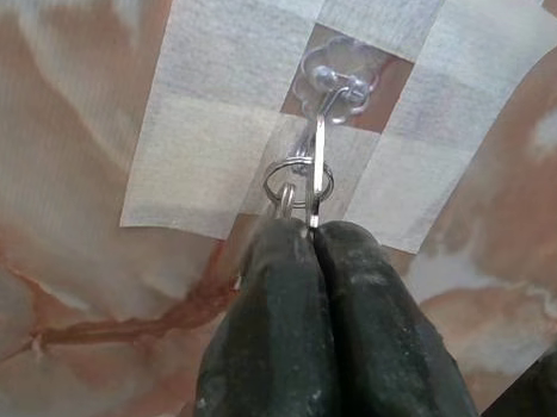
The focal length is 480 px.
How far away from the viewer does the spot at (146,232) sit? (in mm) Return JSON.

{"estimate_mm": 157}

How far back from the lens is the spot at (196,293)? (in mm) Return JSON.

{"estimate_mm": 181}

i need the depth for the spot at (285,143)
(in mm) Return JSON.

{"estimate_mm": 149}

